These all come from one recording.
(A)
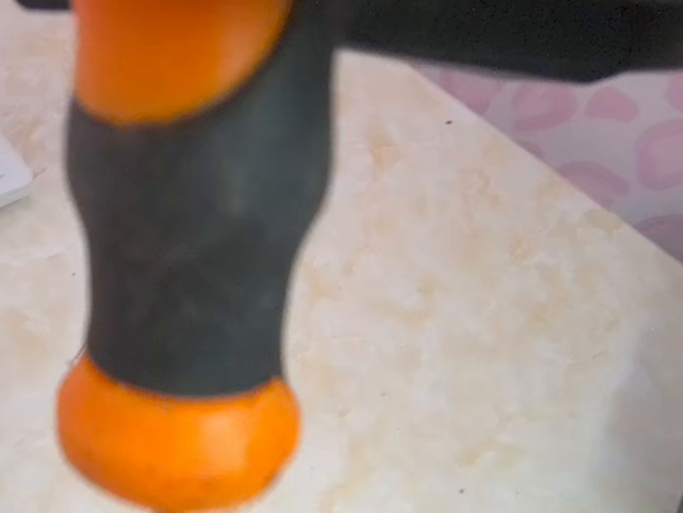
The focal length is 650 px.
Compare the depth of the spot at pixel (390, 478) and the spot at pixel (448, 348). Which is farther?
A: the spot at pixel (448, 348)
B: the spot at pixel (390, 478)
A
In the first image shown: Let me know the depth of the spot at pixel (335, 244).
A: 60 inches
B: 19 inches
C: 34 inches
B
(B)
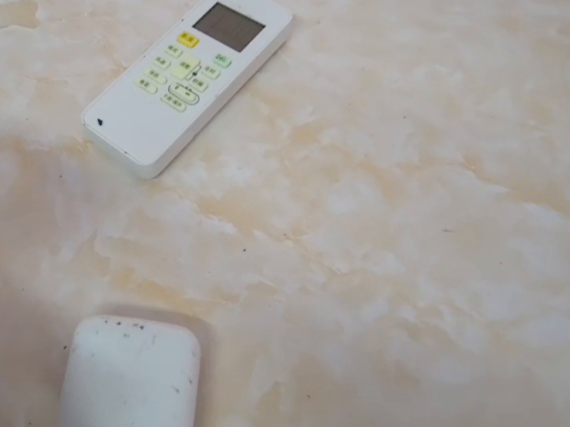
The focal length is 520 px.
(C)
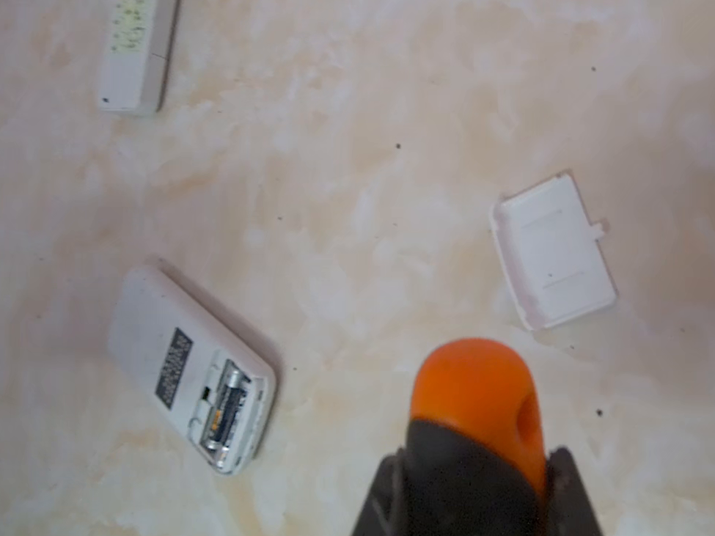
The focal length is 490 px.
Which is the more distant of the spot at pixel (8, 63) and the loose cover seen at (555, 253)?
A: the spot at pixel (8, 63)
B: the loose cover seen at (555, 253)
A
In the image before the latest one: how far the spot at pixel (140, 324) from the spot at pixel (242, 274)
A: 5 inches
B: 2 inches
B
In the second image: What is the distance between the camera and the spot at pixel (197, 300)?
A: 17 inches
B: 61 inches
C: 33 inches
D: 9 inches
D
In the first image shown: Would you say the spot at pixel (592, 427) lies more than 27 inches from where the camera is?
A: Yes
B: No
B
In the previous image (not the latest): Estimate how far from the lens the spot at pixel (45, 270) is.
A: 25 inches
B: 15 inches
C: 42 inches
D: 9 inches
D
